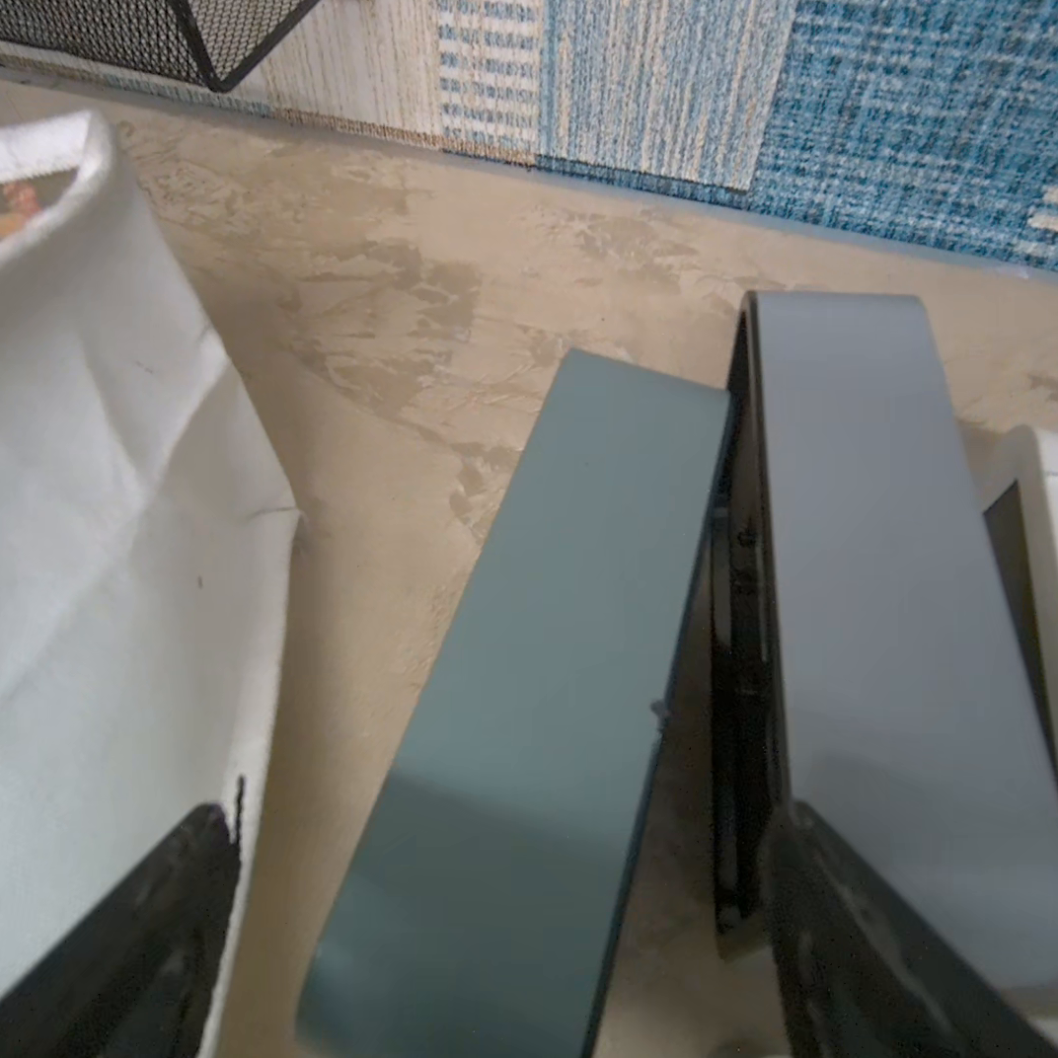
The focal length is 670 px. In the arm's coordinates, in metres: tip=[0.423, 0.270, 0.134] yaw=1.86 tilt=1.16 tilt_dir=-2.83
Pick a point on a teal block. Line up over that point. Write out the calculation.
Teal block: at (539, 653)
Spot straight below the gripper: (508, 868)
Offset right in the image ≈ 0.006 m
Offset up in the image ≈ 0.032 m
Image right, in the arm's axes = (cos(yaw), sin(yaw)) = (cos(1.86), sin(1.86)) = (-0.285, 0.958)
Image up, in the arm's axes = (-sin(yaw), cos(yaw)) = (-0.958, -0.285)
Move = offset right × image right + offset up × image up = 0.006 × (-0.285, 0.958) + 0.032 × (-0.958, -0.285) = (-0.032, -0.003) m
Goal = tip + move = (0.423, 0.270) + (-0.032, -0.003) = (0.391, 0.267) m
Distance to move = √((-0.032)² + (-0.003)²) = 0.032 m
Lined up before moving (within 0.02 m)? 0.032 ≥ 0.02, so no
